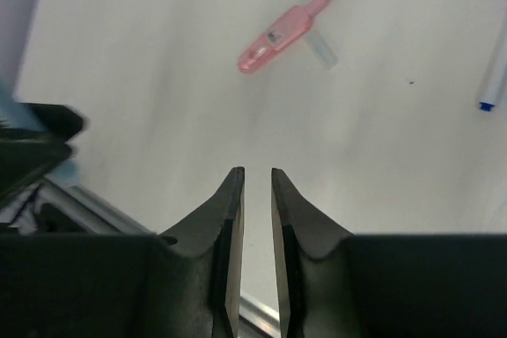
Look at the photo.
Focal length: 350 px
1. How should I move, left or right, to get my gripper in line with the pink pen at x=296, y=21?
right
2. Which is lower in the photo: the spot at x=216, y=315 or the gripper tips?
The spot at x=216, y=315
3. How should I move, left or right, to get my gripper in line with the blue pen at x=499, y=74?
right
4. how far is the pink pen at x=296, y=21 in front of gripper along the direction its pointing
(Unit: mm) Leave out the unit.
201
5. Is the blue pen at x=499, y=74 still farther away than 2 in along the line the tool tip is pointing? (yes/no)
Yes
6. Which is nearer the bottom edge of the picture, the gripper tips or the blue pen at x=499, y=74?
The gripper tips
